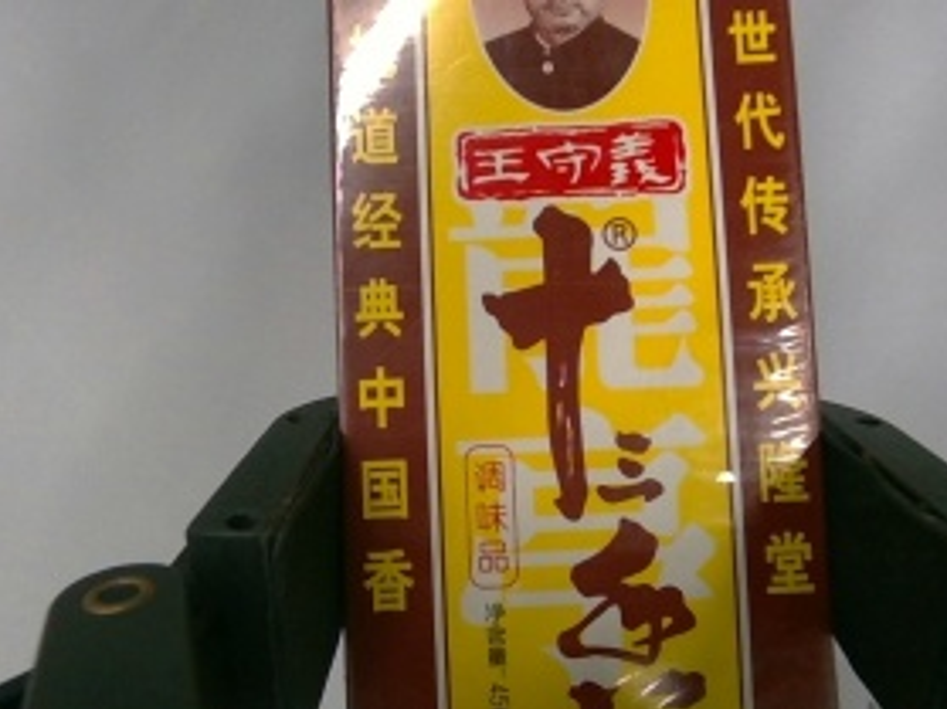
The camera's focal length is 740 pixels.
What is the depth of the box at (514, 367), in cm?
8.2
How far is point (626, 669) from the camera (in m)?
0.08
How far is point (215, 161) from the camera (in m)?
0.18
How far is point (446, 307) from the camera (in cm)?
8.1
